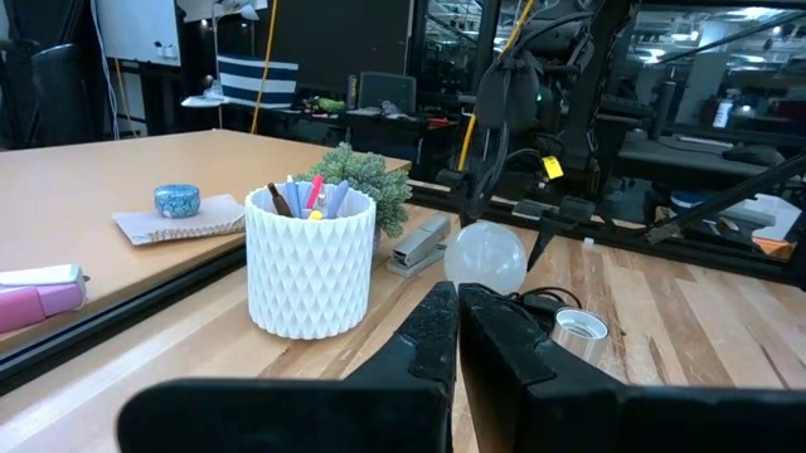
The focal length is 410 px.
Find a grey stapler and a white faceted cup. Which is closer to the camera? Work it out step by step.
Grey stapler: at (418, 252), depth ≈ 53.1 cm
White faceted cup: at (309, 256), depth ≈ 33.7 cm
Compare the depths: 33.7 < 53.1
Answer: white faceted cup
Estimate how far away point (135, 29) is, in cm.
347.0
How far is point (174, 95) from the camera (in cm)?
365.2
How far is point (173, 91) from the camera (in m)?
3.639
